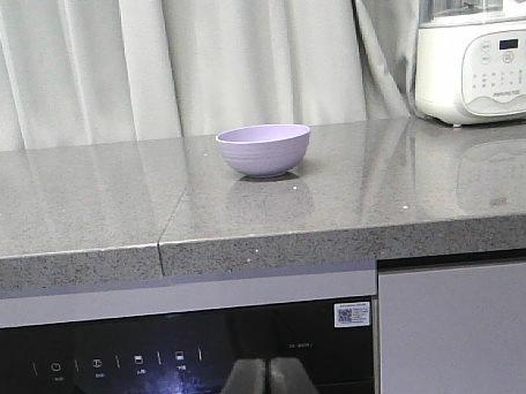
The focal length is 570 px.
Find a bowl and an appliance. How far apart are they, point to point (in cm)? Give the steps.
Bowl: pixel (260, 150), depth ≈ 75.0 cm
Appliance: pixel (482, 72), depth ≈ 93.4 cm
Gap in the image plane ≈ 39.0 cm
Depth gap = 93.4 - 75.0 = 18.4 cm
Total distance = √(gap in the image plane² + depth gap²) = √(39.0² + 18.4²) = 43.1 cm
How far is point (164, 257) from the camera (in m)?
0.592
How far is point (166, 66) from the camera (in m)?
1.126
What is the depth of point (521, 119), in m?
1.020
